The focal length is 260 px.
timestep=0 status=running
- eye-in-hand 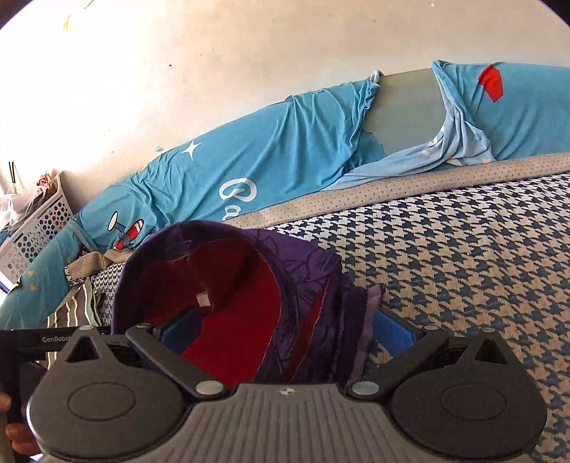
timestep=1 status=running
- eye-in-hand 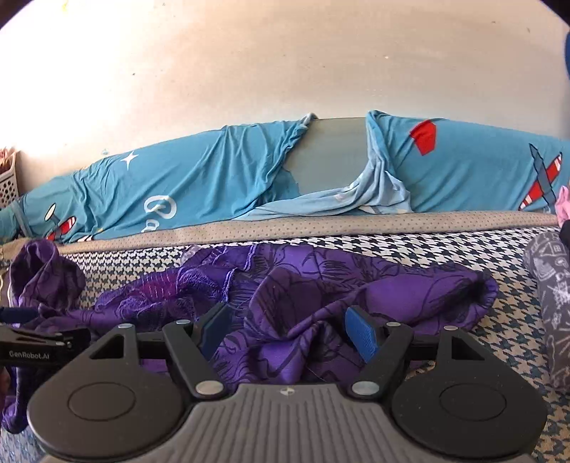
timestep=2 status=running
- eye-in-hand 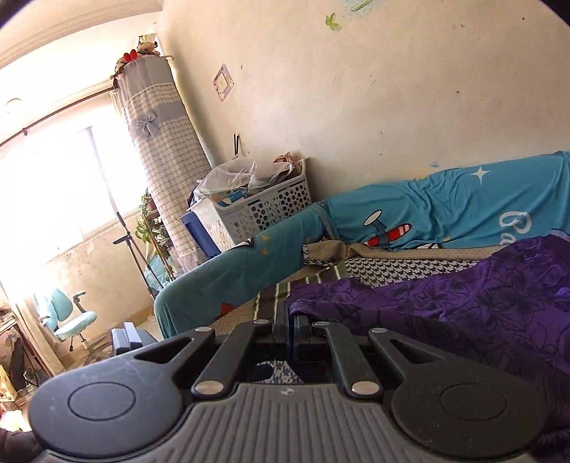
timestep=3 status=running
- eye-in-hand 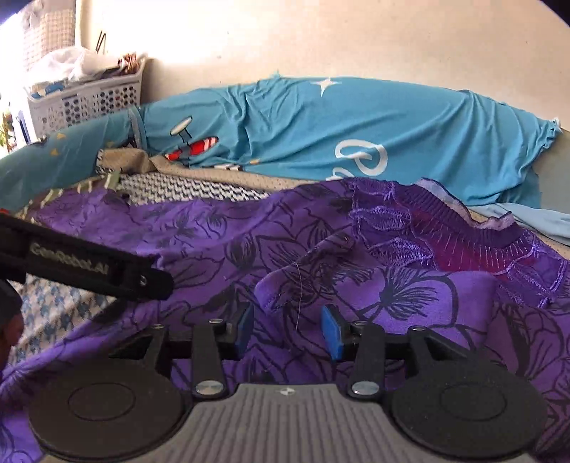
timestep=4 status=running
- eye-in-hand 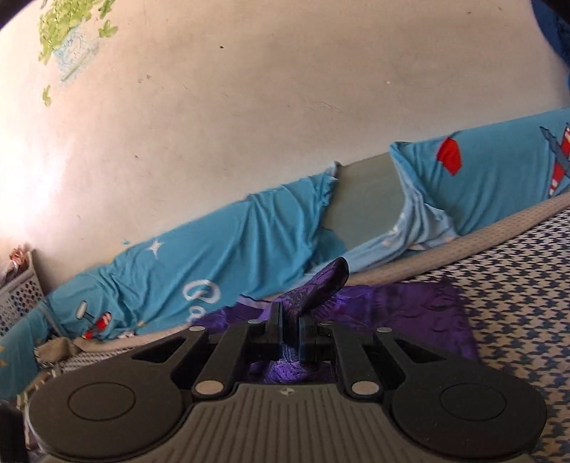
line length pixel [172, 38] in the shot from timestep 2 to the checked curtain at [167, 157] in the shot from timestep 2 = 959 mm.
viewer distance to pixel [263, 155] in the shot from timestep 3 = 419 mm.
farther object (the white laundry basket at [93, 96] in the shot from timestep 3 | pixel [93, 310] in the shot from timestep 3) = The white laundry basket at [93, 96] in the shot from timestep 3.
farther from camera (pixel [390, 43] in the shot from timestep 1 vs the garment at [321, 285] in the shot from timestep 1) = Pixel [390, 43] in the shot from timestep 1.
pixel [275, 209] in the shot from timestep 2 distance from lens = 882 mm.
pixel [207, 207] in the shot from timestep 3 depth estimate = 287 mm.
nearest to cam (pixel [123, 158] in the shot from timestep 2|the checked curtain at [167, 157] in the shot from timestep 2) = The checked curtain at [167, 157] in the shot from timestep 2.
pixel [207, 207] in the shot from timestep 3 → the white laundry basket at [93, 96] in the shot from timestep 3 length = 609 mm.
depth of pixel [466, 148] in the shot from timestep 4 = 342 mm.
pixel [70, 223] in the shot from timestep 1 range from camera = 502 mm.
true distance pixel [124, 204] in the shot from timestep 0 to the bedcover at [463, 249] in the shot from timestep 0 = 686 mm.
